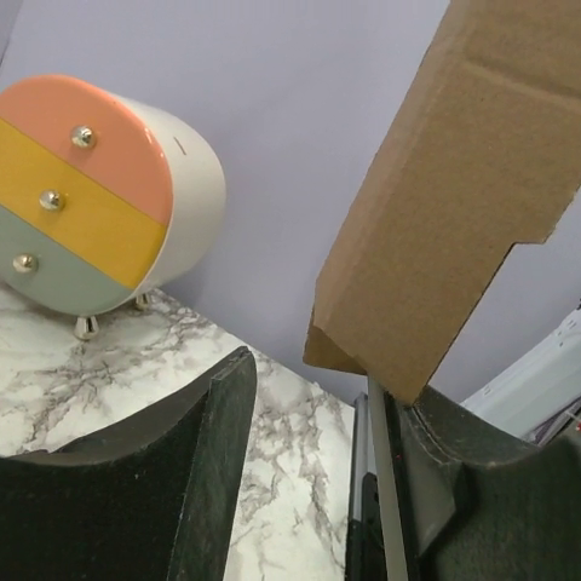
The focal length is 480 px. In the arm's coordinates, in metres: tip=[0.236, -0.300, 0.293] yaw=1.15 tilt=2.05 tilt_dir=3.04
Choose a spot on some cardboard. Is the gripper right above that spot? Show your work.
Cardboard: at (521, 91)
Going straight down, the gripper lands: below the image
Gap right in the image ≈ -0.002 m
Gap up in the image ≈ -0.042 m (measured parallel to the ground, though from here the point appears above the landing spot)
Image right, in the arm's axes = (cos(yaw), sin(yaw)) = (cos(1.15), sin(1.15)) = (0.408, 0.913)
Image up, in the arm's axes = (-sin(yaw), cos(yaw)) = (-0.913, 0.408)
Move = gap right · image right + gap up · image up = -0.002 · (0.408, 0.913) + (-0.042) · (-0.913, 0.408) = (0.038, -0.019) m
Goal = tip + move = (0.236, -0.300) + (0.038, -0.019) = (0.274, -0.319) m
Length of the move = √(0.038² + (-0.019)²) = 0.042 m
Lined up (within 0.02 m)? 0.042 ≥ 0.02, so no
